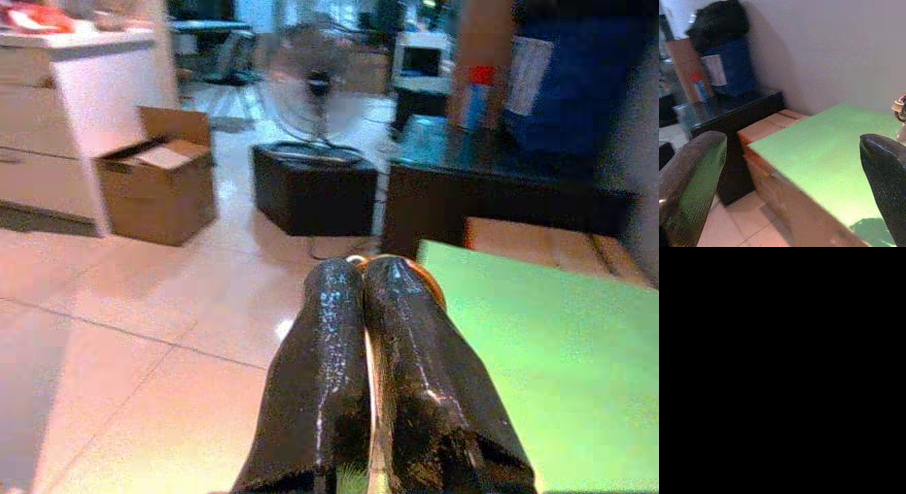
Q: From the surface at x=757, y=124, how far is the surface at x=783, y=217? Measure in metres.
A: About 0.437 m apart.
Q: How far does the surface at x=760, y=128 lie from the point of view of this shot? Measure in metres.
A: Roughly 0.962 m from the viewpoint.
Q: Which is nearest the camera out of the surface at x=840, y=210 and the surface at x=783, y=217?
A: The surface at x=840, y=210 is closer to the camera.
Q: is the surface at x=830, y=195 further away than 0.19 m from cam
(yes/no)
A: yes
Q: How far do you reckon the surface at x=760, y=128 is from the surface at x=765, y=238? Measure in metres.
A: approx 0.481 m
